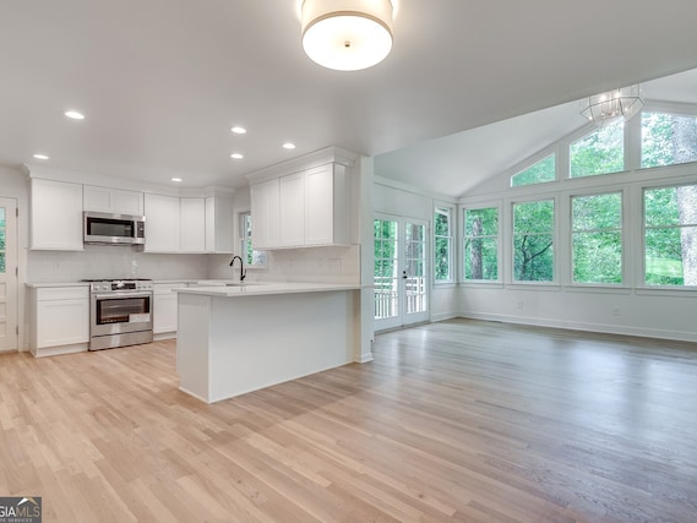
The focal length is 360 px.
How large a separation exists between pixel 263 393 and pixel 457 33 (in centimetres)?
313

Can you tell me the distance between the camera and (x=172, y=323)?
5.73 meters

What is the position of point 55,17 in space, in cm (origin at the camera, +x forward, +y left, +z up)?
(195, 155, 129)

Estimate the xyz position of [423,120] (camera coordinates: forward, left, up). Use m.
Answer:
(3.33, -0.69, 1.29)

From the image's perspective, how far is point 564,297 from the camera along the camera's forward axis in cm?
662

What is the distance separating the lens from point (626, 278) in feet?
19.6

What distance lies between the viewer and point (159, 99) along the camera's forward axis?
292 centimetres

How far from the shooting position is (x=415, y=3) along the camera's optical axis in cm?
181

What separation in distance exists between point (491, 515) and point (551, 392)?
6.53ft

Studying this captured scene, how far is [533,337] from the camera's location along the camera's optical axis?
5.74 meters

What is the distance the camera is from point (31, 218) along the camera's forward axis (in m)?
4.80

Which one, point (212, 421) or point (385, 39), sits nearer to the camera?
point (385, 39)

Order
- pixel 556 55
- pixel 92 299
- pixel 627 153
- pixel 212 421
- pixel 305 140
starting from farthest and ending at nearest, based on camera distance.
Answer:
pixel 627 153 > pixel 92 299 > pixel 305 140 > pixel 212 421 > pixel 556 55

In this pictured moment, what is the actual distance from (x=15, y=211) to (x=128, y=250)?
55.8 inches

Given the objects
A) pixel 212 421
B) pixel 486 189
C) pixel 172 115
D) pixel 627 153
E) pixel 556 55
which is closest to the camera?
pixel 556 55

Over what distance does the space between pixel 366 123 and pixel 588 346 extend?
14.7ft

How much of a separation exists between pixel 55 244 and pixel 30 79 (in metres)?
3.10

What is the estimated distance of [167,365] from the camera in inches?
167

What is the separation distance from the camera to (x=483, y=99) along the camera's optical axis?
2.91 metres

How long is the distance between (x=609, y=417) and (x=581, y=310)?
4.28 m

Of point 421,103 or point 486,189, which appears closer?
point 421,103

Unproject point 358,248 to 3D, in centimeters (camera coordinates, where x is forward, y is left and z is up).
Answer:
(428, -12, 16)

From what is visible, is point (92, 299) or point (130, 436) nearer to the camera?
point (130, 436)
